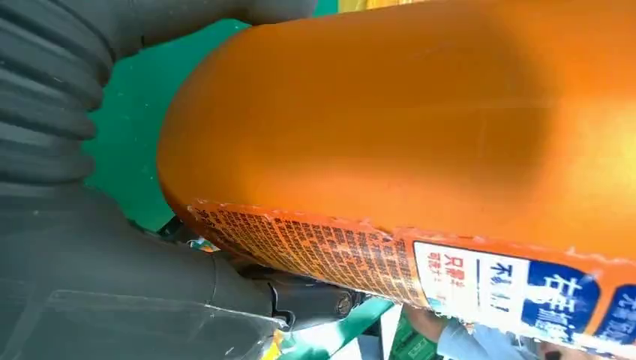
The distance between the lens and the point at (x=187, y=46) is 22.1 centimeters.
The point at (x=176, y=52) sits 22.0 centimeters from the camera.
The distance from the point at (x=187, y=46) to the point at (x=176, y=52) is 0.8 centimeters.
